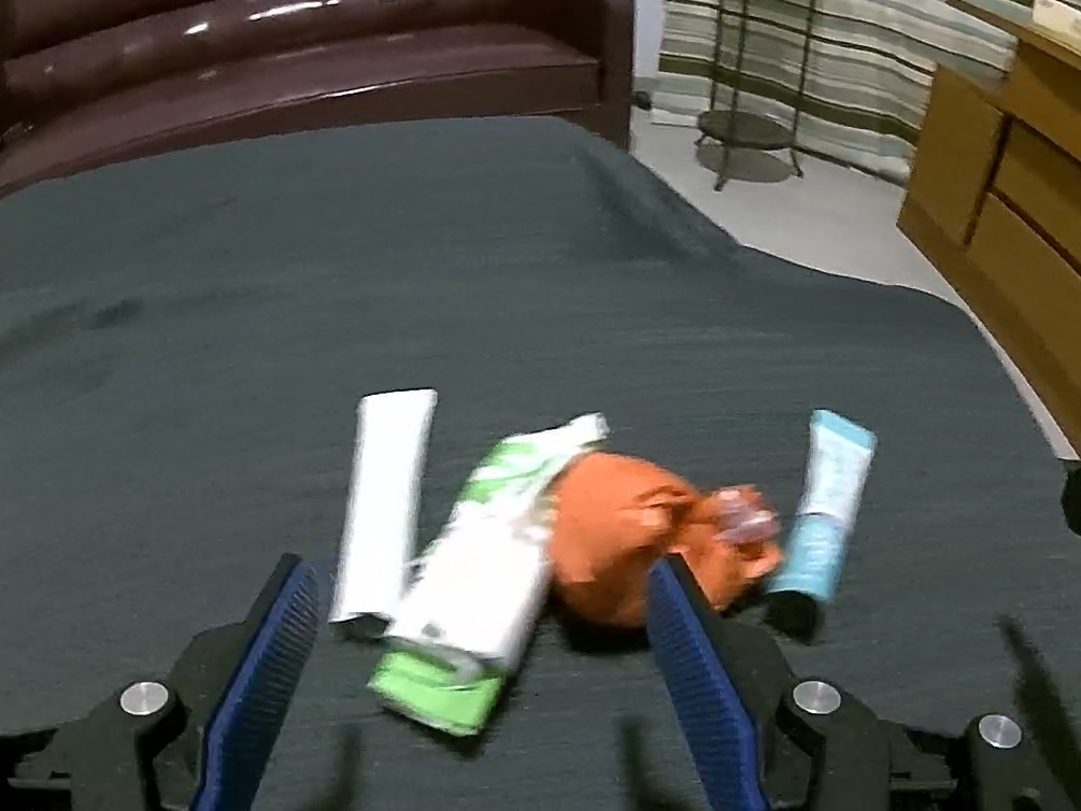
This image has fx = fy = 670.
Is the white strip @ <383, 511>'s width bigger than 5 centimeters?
Nope
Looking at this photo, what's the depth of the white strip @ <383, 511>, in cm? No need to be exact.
About 19 centimeters
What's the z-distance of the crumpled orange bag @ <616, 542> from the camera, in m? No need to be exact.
About 0.14 meters
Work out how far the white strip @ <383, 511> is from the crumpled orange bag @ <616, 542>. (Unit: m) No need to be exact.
About 0.07 meters
